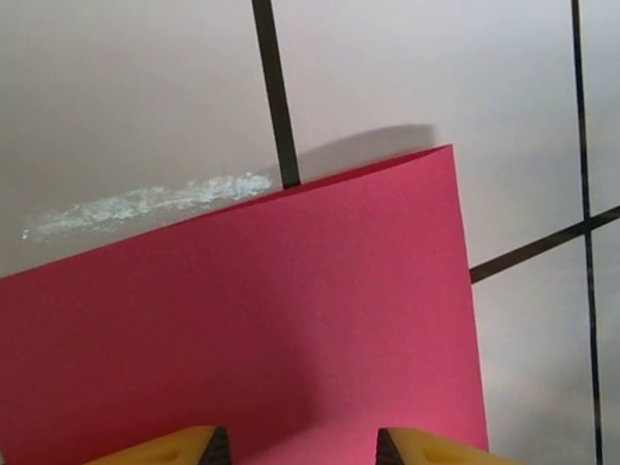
**distance from camera to pixel (525,75) (centimeters)? Answer in JSON.**
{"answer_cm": 13.9}

**distance from camera to the whitish scuff @ (144,203) (centimeters)? Answer in JSON.**
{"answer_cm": 8.4}

**distance from camera to pixel (250,301) (centimeters)? Answer in JSON.**
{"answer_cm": 9.1}

**distance from camera to pixel (442,380) (centimeters)? Answer in JSON.**
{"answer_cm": 11.9}

